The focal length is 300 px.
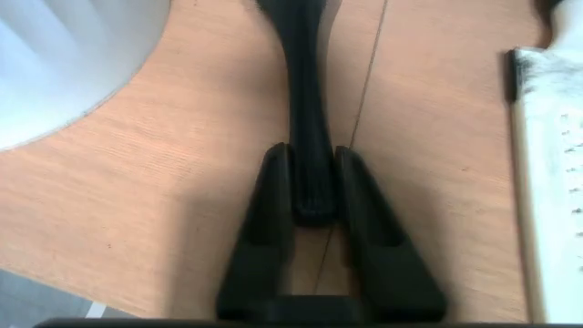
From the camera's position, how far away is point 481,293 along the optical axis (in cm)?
12.8

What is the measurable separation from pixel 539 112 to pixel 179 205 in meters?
0.176

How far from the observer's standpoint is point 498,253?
0.436ft

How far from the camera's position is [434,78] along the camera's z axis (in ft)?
0.521

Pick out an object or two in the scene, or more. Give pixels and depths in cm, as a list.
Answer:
- thin black handle [305, 82]: 14.4 cm

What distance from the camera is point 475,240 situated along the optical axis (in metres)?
0.136

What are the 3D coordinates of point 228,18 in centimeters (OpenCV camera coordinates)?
(-3.4, -8.0, 16.4)

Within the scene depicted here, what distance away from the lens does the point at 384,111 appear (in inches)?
6.07

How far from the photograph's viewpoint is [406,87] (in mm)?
158

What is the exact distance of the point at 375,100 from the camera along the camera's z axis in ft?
0.510

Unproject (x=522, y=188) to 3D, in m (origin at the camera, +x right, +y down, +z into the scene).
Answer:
(0.107, 0.012, 0.136)

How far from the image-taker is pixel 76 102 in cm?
14.1

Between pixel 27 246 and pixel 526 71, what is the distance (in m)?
0.250

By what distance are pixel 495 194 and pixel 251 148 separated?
0.120 metres

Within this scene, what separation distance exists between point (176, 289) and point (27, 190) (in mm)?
87
